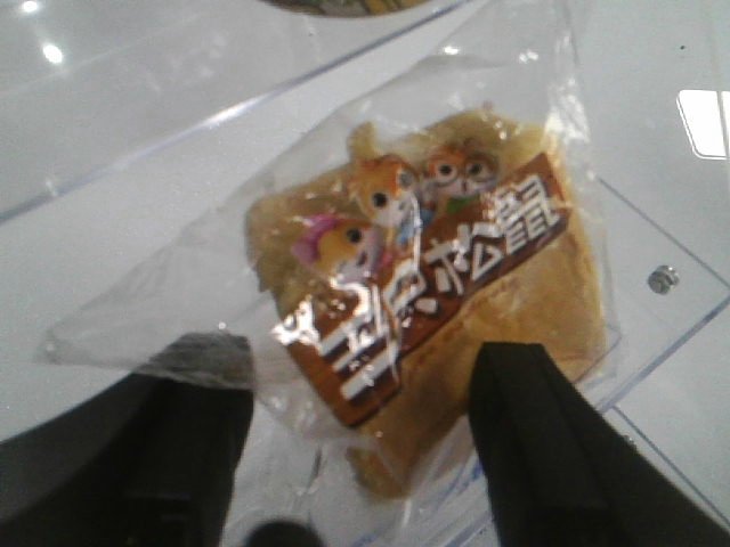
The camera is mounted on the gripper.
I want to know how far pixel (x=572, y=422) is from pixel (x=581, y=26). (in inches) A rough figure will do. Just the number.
17
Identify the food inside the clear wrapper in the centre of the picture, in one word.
Bread
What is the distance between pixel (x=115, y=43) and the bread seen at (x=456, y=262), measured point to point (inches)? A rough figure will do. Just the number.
15
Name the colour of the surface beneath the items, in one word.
White
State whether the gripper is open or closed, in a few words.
The gripper is open
